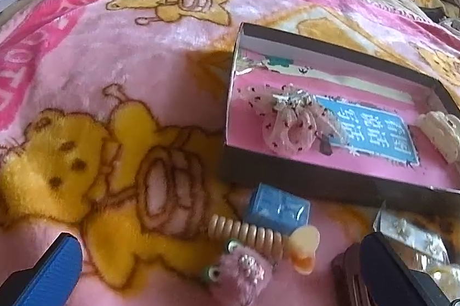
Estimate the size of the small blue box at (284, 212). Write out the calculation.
Real size ≈ 4.4 cm
Edges: (249, 200), (308, 220)
Size in the image = √((308 - 249)² + (220 - 200)²) = 62 px
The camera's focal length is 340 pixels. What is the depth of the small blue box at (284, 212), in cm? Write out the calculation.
Depth = focal length × real size / size in the image = 340 × 4.4 / 62 = 24.1 cm
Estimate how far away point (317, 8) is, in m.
0.625
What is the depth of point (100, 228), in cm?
21.5
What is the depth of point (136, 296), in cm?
19.1
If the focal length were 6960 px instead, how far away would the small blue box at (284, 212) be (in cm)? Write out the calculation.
Depth = focal length × real size / size in the image = 6960 × 4.4 / 62 = 493.9 cm
